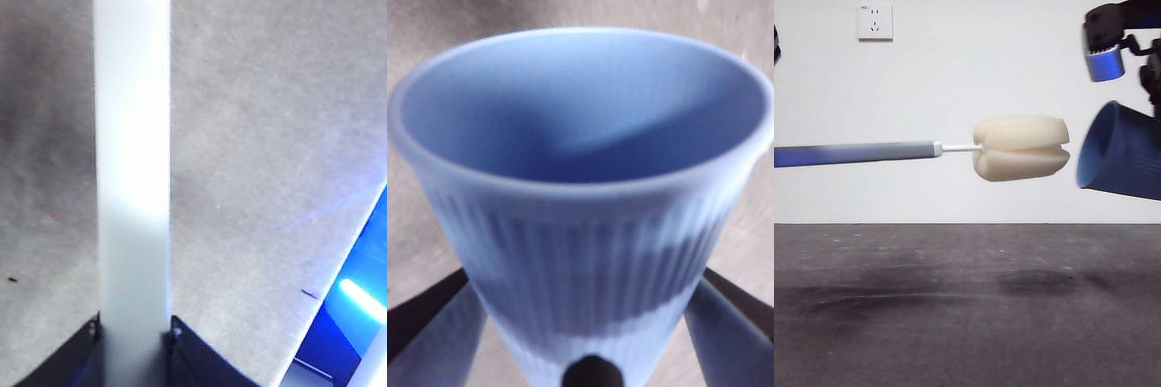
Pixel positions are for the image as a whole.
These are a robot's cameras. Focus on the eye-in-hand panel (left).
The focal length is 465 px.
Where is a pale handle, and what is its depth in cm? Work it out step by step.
Position in the image: (132, 196)
Edges: (97, 237), (168, 236)
Size in pixels = √((168 − 97)² + (237 − 236)²) = 71 px
True size ≈ 1.7 cm
Depth = focal length × true size ÷ size in pixels = 465 × 1.7 ÷ 71 = 11.1 cm
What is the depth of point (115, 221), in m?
0.110
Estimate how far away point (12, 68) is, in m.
0.253
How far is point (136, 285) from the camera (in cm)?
11.2
